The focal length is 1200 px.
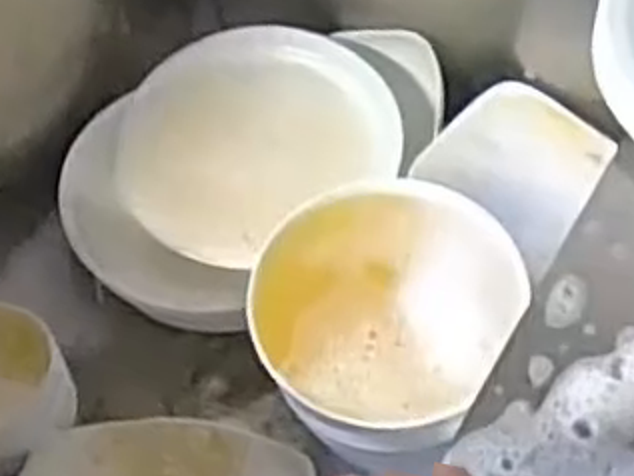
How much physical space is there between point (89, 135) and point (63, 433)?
26.8cm

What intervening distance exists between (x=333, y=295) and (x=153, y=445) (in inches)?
6.69

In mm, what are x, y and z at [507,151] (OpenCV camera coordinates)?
(146, -67, 913)

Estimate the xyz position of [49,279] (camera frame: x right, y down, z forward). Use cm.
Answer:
(-21.6, 3.3, 97.5)

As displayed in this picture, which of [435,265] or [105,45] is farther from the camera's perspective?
[105,45]

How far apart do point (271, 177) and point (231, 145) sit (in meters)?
0.046

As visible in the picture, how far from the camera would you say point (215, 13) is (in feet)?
3.705

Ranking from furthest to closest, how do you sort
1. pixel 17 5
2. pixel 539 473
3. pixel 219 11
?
pixel 219 11 > pixel 17 5 > pixel 539 473

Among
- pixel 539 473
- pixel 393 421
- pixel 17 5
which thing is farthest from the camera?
pixel 17 5

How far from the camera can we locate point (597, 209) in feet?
2.074

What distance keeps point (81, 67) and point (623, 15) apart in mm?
507

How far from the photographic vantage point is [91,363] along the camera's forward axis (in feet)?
3.217

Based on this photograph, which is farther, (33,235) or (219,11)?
(219,11)

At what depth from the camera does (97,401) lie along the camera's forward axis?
98.0cm

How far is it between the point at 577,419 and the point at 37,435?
0.418 metres

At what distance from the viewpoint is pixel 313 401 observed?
752mm

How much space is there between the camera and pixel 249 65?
994mm

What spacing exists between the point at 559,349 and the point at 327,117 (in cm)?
43.3

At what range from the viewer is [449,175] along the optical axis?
0.915 m

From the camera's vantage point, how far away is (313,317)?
0.784 meters

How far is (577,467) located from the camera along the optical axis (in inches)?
21.46

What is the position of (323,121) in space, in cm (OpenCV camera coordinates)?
(0.5, -9.4, 96.6)

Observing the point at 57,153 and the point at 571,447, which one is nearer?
the point at 571,447
